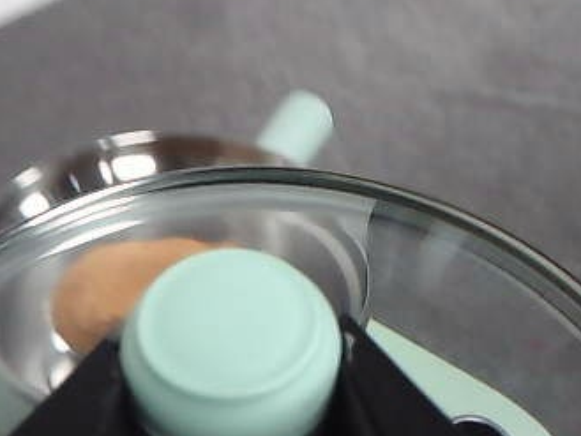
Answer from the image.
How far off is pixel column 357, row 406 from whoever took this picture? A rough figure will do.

Maybe 4 in.

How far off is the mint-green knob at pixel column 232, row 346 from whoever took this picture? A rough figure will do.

Maybe 4 in.

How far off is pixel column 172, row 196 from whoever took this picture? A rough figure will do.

Maybe 7 in.

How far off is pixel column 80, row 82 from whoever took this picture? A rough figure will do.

Maybe 25 in.

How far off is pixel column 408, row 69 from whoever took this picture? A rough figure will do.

Maybe 27 in.

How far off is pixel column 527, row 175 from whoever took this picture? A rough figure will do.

Maybe 23 in.

